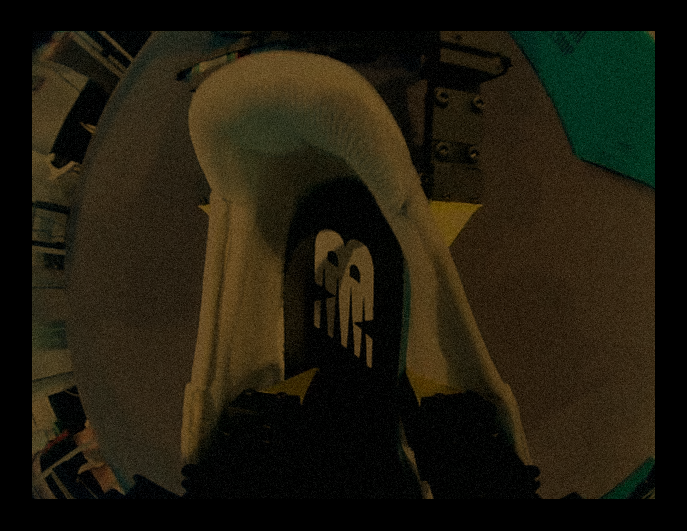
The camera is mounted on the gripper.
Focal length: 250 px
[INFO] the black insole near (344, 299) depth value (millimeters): 114
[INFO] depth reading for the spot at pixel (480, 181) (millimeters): 78
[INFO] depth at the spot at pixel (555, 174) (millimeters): 130
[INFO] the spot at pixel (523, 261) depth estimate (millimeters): 130
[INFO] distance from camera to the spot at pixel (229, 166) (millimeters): 58
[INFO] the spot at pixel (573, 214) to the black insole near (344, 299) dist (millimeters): 177
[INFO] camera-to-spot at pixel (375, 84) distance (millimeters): 155
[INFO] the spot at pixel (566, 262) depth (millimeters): 125
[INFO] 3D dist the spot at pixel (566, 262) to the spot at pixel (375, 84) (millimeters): 190
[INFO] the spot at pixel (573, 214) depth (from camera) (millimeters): 126
